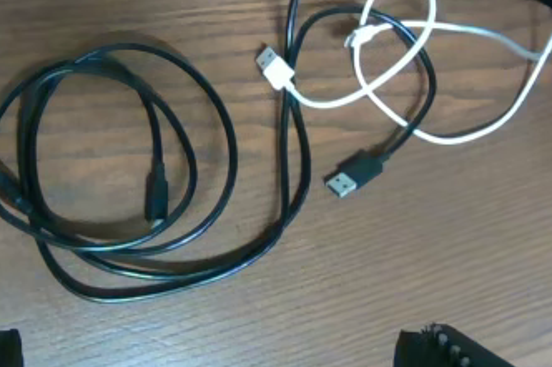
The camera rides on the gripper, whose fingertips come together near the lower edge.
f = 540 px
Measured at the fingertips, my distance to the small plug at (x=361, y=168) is 24.4 cm.
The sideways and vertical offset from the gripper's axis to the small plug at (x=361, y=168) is 8.8 cm to the right and 7.0 cm down.
